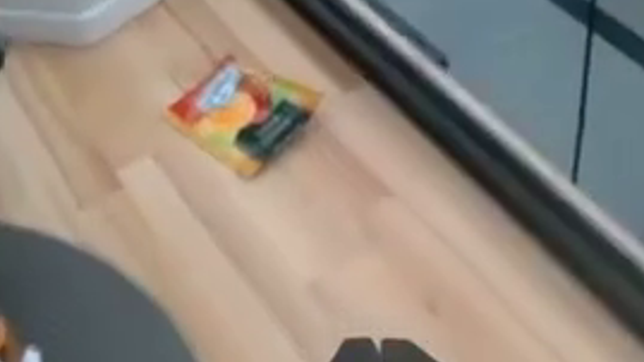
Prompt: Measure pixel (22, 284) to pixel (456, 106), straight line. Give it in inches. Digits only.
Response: 9.7

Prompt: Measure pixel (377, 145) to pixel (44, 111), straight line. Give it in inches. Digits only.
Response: 8.0

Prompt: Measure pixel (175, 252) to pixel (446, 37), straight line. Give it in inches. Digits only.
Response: 57.0

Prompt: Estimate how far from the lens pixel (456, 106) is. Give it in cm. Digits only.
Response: 43.2

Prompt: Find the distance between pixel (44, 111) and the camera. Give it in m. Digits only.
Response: 0.470

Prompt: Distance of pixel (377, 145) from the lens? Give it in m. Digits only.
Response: 0.439

